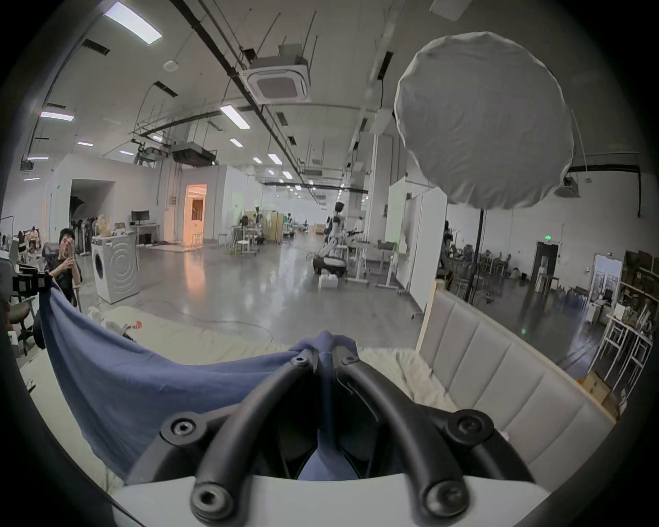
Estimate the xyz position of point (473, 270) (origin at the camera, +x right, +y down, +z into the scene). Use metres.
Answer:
(0.904, 0.041, 1.013)

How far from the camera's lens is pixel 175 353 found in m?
0.648

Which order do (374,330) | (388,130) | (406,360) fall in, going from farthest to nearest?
(388,130) > (374,330) > (406,360)

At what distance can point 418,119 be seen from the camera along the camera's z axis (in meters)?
0.618

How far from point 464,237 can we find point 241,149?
9593 millimetres

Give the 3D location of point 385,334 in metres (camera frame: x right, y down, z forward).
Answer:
(0.606, 0.755, 1.964)

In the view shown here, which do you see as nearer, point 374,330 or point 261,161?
point 374,330

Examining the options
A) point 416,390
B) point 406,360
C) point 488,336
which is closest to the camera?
point 488,336

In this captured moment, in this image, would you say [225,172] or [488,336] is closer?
[488,336]

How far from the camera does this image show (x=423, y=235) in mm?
2825

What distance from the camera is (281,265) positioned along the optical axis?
4.588 m

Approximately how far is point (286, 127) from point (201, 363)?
24.459ft

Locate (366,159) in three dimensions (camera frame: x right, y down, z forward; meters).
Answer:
(1.282, -3.660, 6.127)

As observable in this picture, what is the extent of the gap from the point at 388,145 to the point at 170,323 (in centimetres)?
636.3

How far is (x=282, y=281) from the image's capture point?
3483mm

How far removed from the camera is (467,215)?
22.326ft

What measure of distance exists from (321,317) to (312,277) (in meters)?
1.663

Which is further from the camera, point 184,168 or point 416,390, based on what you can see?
point 184,168

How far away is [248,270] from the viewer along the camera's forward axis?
3.969 metres

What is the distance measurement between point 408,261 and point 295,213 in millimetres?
4784

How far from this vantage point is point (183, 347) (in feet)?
2.313

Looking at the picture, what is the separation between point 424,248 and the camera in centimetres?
274.3

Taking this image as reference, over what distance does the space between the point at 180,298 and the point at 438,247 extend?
3.506m
